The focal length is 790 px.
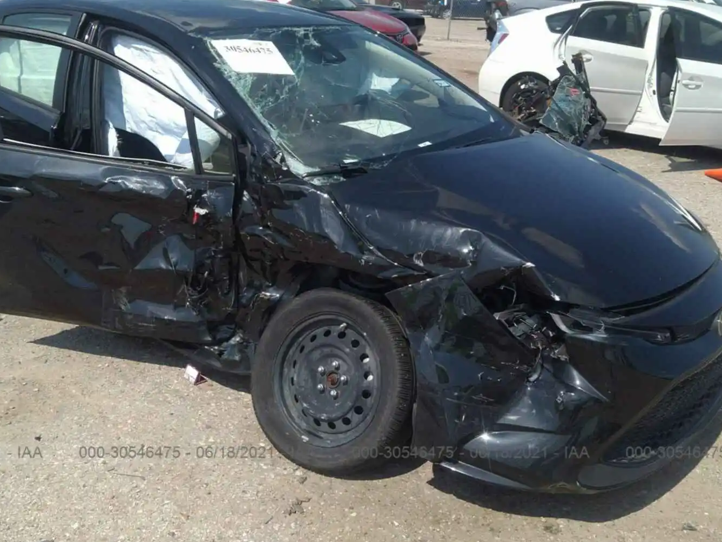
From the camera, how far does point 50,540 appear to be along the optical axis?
279 cm

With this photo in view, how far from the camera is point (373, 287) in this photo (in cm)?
300

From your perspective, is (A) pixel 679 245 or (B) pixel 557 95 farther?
(B) pixel 557 95

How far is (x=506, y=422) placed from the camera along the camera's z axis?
2716mm

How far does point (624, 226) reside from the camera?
316 centimetres

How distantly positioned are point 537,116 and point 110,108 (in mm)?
6217

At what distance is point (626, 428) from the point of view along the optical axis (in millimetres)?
2744

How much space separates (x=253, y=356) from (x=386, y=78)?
5.35ft

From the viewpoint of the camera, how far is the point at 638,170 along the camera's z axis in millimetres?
8273

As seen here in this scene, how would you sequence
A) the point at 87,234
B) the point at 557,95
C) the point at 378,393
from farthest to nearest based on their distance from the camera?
the point at 557,95 > the point at 87,234 > the point at 378,393

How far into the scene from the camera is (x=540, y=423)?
2683 millimetres

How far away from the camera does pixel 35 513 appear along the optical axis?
2930mm

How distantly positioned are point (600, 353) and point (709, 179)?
6.17m

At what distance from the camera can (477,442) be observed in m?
2.74

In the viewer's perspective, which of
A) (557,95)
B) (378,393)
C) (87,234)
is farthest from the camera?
(557,95)

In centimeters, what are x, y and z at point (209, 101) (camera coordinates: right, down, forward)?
(-65, -73, 334)

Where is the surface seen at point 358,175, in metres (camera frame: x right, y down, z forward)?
(-0.01, -0.39, 3.18)

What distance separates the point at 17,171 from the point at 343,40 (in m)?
1.76

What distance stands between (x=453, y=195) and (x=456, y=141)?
27.0 inches

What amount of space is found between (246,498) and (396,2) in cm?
3076

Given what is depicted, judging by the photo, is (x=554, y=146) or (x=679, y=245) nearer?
(x=679, y=245)

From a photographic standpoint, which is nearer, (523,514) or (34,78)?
(523,514)

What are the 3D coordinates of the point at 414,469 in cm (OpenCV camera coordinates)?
(22, 81, 325)
